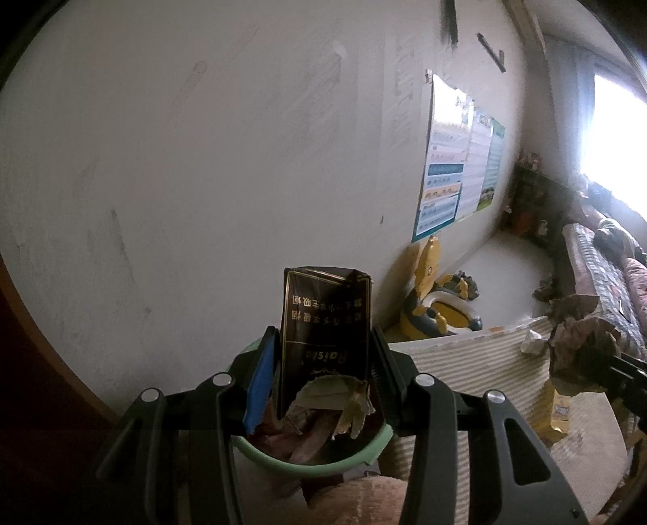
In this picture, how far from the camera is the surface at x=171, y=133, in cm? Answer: 25.5 centimeters
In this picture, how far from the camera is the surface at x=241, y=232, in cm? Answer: 40.9 centimeters
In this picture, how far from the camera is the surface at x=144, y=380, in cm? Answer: 38.5 centimeters
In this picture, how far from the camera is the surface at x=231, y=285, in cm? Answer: 44.5 centimeters
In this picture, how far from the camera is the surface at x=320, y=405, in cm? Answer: 11.2 centimeters
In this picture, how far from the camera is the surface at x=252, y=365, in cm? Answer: 8.6 centimeters
